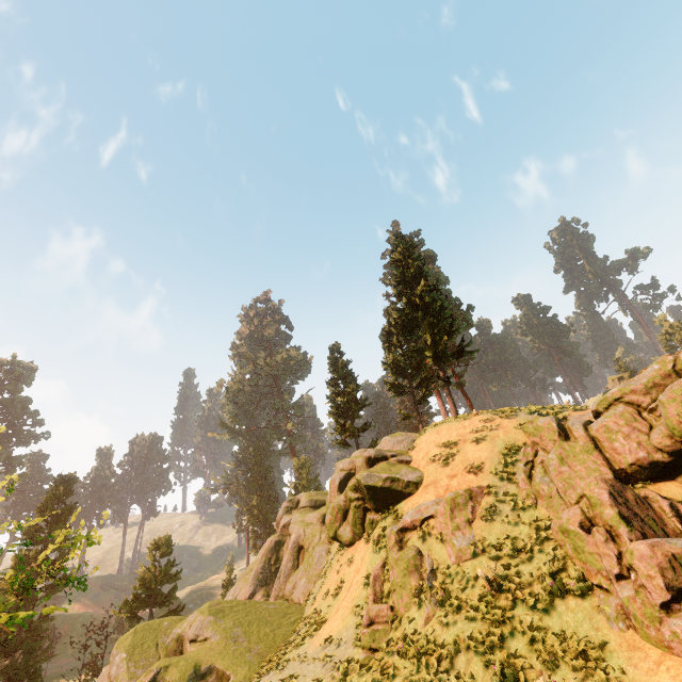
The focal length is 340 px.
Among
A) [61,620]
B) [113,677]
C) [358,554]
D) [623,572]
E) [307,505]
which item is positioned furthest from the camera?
[61,620]

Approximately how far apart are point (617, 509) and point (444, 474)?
663 centimetres

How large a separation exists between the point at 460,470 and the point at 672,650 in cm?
802

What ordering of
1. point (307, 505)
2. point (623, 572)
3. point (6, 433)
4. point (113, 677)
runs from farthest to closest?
point (6, 433) → point (307, 505) → point (113, 677) → point (623, 572)

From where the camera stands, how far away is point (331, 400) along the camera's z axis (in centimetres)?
3866

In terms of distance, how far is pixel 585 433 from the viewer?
11.9 metres

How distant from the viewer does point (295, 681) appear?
38.5 ft

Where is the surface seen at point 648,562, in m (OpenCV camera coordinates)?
(6.48, 4.66, 7.19)

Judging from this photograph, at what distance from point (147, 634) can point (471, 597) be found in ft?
71.1

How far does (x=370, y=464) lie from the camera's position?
18.3 m

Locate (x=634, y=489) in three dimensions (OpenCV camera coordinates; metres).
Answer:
(8.86, 4.49, 10.29)

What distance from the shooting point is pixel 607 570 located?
319 inches

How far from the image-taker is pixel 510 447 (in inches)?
546

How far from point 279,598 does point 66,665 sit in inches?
2158

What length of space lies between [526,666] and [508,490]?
17.5 ft

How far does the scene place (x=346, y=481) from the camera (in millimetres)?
23359

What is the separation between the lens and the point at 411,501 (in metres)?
15.0

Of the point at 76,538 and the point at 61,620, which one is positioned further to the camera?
the point at 61,620

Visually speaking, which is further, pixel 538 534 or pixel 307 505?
pixel 307 505

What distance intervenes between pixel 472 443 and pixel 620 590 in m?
7.70

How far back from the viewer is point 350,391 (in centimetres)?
3762

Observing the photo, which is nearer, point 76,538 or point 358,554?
point 76,538

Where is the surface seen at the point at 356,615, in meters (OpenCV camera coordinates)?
(0.60, 10.57, 13.13)
